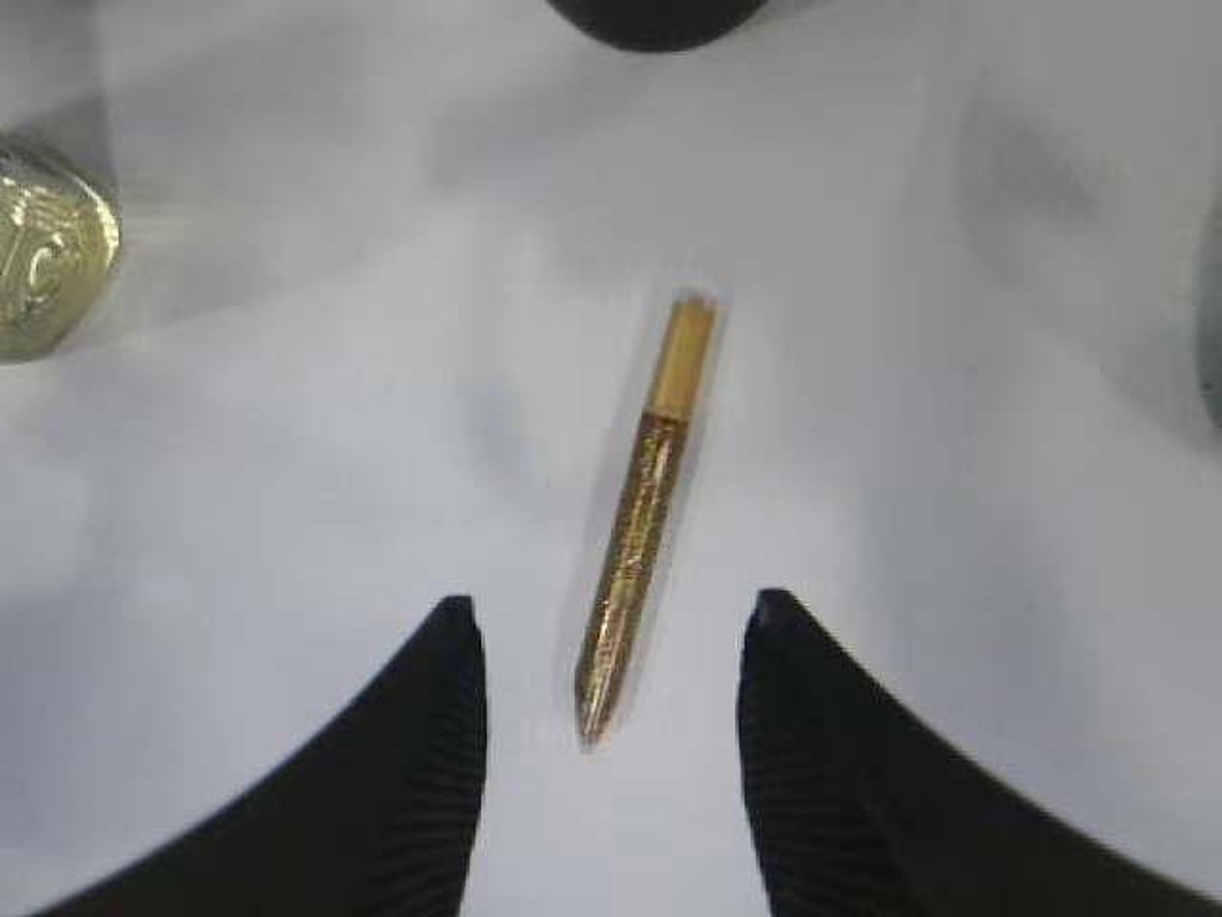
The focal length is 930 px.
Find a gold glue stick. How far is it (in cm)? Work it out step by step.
Location: (644, 518)
Edges: (585, 742), (698, 299)
Span in the image = sqrt((698 - 585)^2 + (742 - 299)^2) = 457 px
True span ≈ 12.9 cm
Depth = focal length * true span / span in the image = 930 * 12.9 / 457 = 26.3 cm
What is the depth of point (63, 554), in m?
0.29
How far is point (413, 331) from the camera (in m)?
0.28
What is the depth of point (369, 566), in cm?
28.1
